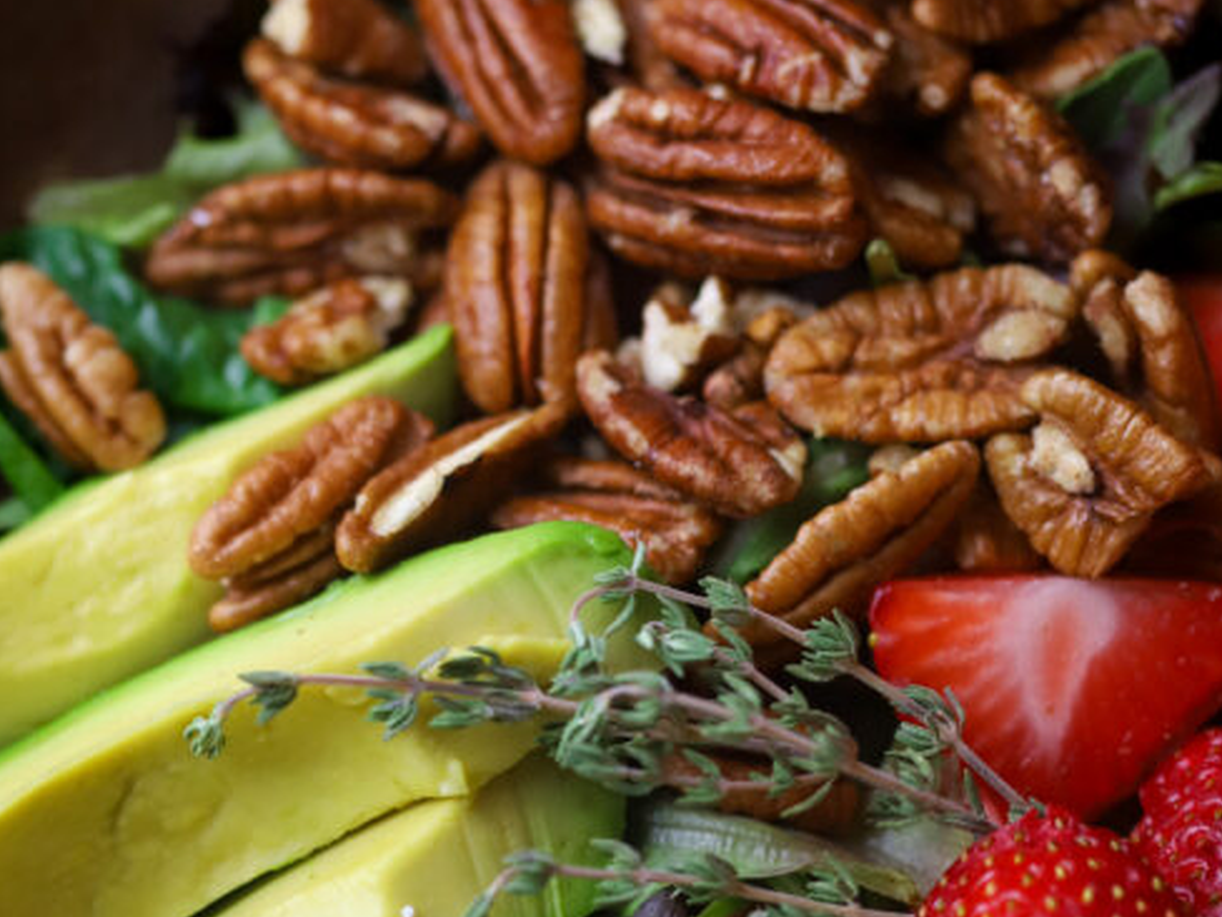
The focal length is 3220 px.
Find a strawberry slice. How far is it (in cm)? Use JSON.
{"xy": [1065, 672], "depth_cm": 32.6}
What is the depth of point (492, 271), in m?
0.338
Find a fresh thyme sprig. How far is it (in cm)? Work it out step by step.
Pixel: (687, 747)
Edges: (249, 672), (1017, 803)
Size in pixels = √((1017 − 249)² + (803 − 672)²) = 779 px
Physical size ≈ 7.5 cm
Distance from the camera = focal length × physical size / size in pixels = 3220 × 7.5 / 779 = 31.0 cm
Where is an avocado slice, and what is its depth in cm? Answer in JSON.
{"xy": [138, 825], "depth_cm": 31.5}
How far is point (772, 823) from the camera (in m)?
0.325
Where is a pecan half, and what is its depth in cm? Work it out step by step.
Pixel: (299, 236)
Edges: (143, 261), (456, 206)
Size in pixels = √((456 − 143)² + (261 − 206)²) = 318 px
Physical size ≈ 3.5 cm
Distance from the camera = focal length × physical size / size in pixels = 3220 × 3.5 / 318 = 35.4 cm
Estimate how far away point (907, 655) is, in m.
0.328
